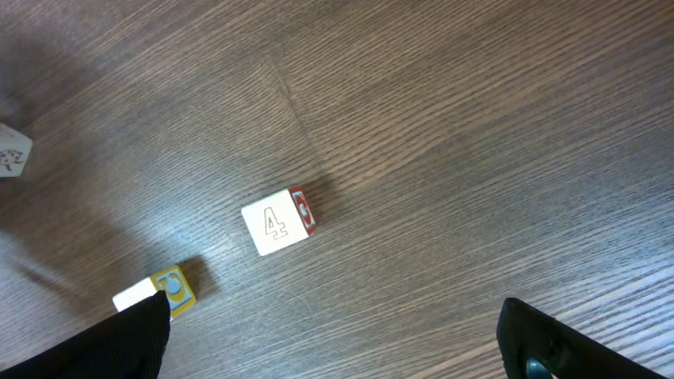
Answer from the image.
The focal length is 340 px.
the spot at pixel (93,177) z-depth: 9.3 inches
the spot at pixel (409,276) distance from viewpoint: 8.3 inches
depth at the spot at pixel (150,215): 9.2 inches
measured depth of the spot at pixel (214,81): 8.7 inches
